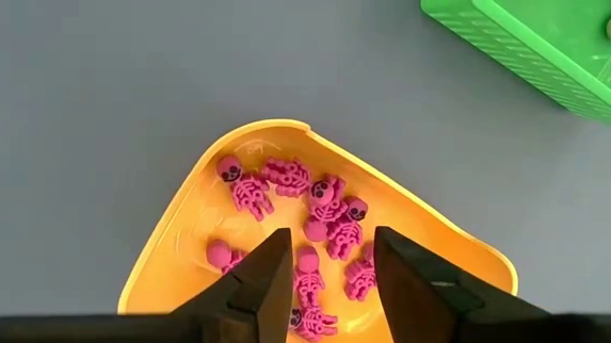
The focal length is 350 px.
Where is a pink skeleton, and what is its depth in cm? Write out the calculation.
Pixel: (250, 186)
Edge pixels: (231, 155), (263, 217)
Span in the image = sqrt((263 - 231)^2 + (217 - 155)^2) = 70 px
Physical span ≈ 3.4 cm
Depth = focal length * physical span / span in the image = 350 * 3.4 / 70 = 17.0 cm
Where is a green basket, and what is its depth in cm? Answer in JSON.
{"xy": [525, 42], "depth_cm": 12.1}
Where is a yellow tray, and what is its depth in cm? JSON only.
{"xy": [174, 273], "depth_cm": 16.0}
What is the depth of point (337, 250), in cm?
18.2
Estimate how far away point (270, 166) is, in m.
0.16
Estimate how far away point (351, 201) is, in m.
0.17
